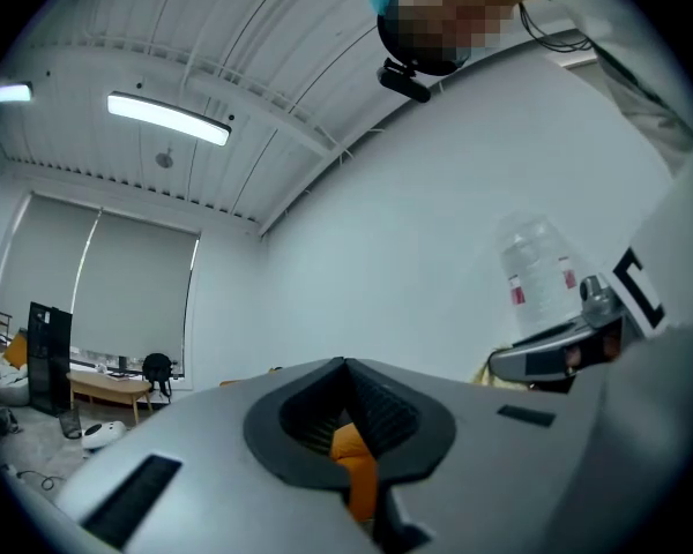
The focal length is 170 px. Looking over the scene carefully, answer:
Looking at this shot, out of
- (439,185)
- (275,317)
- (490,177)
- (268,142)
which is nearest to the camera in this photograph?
(490,177)

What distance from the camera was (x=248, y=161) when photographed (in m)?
1.73

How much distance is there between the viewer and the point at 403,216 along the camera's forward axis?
1.11 m

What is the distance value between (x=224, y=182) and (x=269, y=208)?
0.84 metres

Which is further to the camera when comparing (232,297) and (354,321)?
(232,297)

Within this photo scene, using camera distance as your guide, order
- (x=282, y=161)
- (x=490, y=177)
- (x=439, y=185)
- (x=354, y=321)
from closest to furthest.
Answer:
1. (x=490, y=177)
2. (x=439, y=185)
3. (x=354, y=321)
4. (x=282, y=161)

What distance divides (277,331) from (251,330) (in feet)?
2.50

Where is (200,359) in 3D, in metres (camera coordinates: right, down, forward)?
(-2.047, 1.184, 1.891)

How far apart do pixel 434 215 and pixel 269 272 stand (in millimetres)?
2452

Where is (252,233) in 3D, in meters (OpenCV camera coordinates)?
(-1.721, -0.789, 2.898)

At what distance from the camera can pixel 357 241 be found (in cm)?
138.1

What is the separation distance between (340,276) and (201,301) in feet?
7.26

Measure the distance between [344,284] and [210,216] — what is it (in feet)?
8.87

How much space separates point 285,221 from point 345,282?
173.5cm

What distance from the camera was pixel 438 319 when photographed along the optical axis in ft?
2.79

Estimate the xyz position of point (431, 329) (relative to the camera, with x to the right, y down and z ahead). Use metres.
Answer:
(0.455, 0.284, 0.867)

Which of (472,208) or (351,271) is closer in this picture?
(472,208)

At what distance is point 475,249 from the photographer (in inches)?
30.15

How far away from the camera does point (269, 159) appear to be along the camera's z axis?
1775mm

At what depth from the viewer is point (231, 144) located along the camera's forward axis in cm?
145.1

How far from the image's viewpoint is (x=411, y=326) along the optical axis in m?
0.95

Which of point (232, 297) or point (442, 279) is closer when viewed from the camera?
point (442, 279)

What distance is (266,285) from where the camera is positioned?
8.681 feet
